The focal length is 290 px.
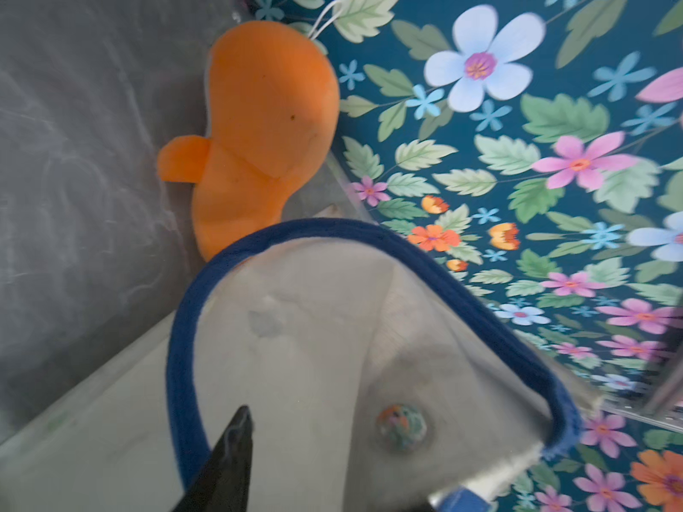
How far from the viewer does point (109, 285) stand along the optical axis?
7.59 inches

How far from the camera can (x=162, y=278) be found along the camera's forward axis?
0.223m

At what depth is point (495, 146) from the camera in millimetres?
344

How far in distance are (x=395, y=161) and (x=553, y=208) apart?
0.200m

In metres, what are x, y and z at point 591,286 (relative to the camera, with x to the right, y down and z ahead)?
(0.381, 0.044, 0.489)

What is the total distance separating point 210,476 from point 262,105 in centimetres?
20.9

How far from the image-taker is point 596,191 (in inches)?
13.96

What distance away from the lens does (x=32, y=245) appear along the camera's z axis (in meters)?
0.159

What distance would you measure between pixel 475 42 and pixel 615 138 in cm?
16.1

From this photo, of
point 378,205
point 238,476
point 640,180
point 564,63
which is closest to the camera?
point 238,476

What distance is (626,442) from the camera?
2.401ft

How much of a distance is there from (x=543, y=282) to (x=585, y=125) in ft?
0.958

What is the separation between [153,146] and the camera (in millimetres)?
213

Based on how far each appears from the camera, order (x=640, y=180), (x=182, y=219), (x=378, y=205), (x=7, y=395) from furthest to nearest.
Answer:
(x=378, y=205)
(x=640, y=180)
(x=182, y=219)
(x=7, y=395)

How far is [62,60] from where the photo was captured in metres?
0.168

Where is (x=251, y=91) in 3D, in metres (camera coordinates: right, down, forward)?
(-0.066, -0.112, 0.202)

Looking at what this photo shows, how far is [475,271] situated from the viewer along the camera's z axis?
1.833ft

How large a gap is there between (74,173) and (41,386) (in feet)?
0.443

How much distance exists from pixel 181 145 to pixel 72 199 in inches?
3.18

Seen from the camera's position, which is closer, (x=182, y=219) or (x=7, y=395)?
(x=7, y=395)

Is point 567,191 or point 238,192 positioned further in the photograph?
point 567,191

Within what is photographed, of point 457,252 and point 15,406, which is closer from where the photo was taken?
point 15,406

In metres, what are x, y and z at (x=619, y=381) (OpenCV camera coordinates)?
(0.608, 0.260, 0.707)
